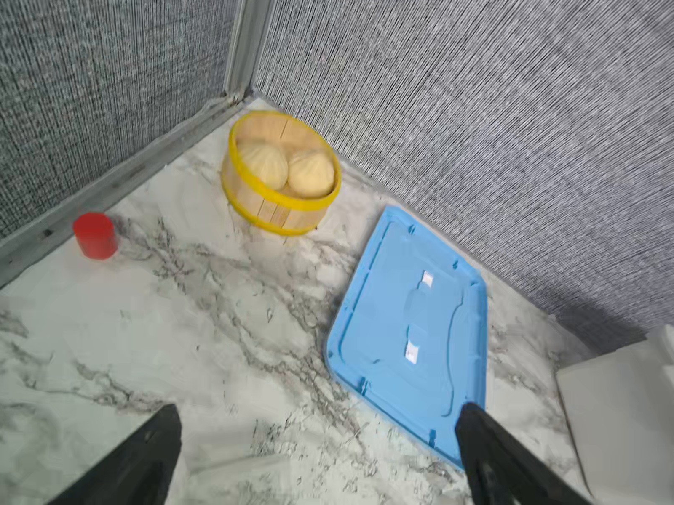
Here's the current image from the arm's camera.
Seen from the wrist camera, should the robot steer its gripper left or right to retreat from the blue lid?
[A] left [B] right

[A]

From the camera's view, which side of the gripper is the blue lid on, right or left?
[A] right [B] left

[A]

